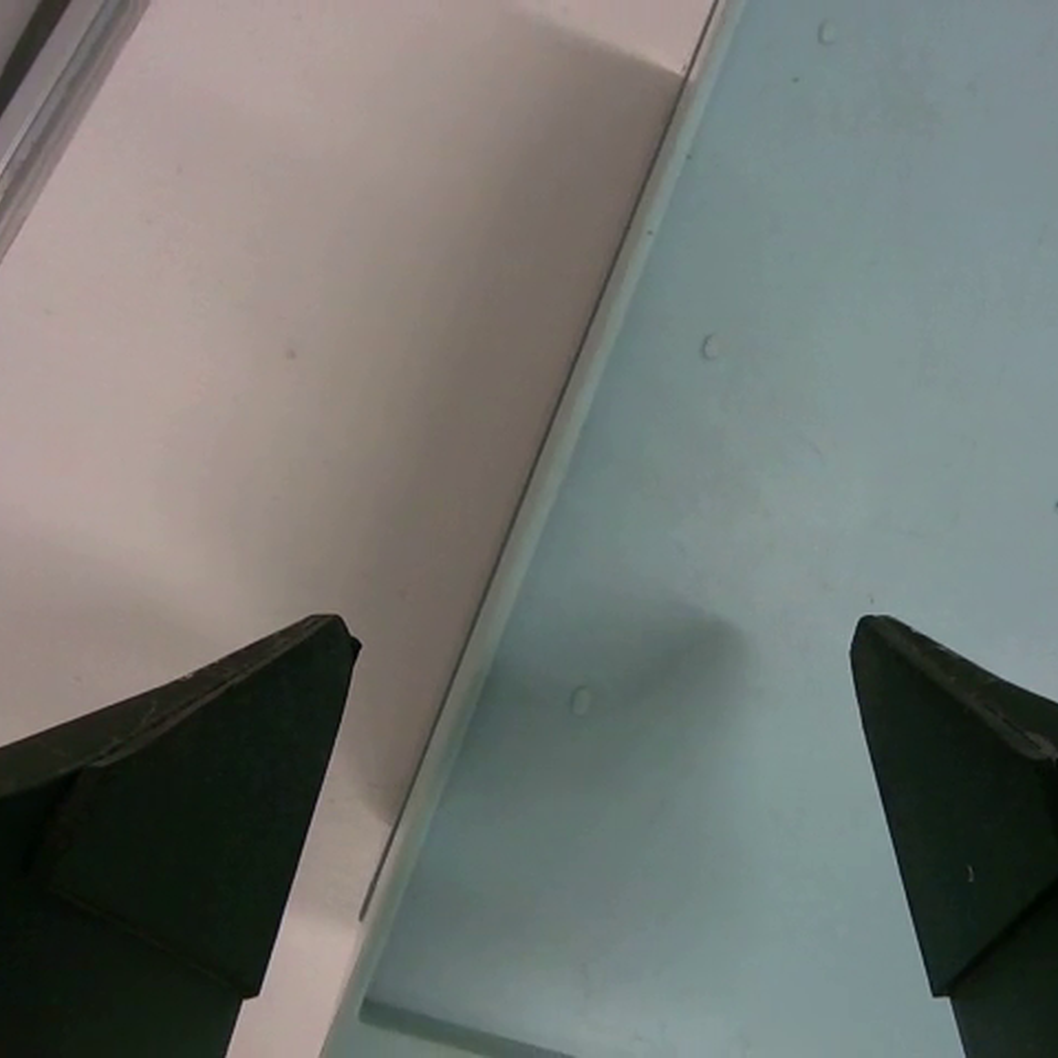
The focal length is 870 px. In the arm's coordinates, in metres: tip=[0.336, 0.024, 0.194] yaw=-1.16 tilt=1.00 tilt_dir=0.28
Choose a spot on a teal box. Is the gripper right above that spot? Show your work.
Teal box: pixel (995, 331)
Where the gripper would land: (590, 634)
Offset right in the image ≈ 0.095 m
Offset up in the image ≈ 0.070 m
Image right, in the arm's axes = (cos(yaw), sin(yaw)) = (cos(-1.16), sin(-1.16)) = (0.399, -0.917)
Image up, in the arm's axes = (-sin(yaw), cos(yaw)) = (0.917, 0.399)
Move = offset right × image right + offset up × image up = 0.095 × (0.399, -0.917) + 0.070 × (0.917, 0.399) = (0.102, -0.059) m
Goal = tip + move = (0.336, 0.024) + (0.102, -0.059) = (0.438, -0.035) m
Distance to move = √(0.102² + (-0.059)²) = 0.118 m
Lined up (within 0.02 m)? 0.118 ≥ 0.02, so no
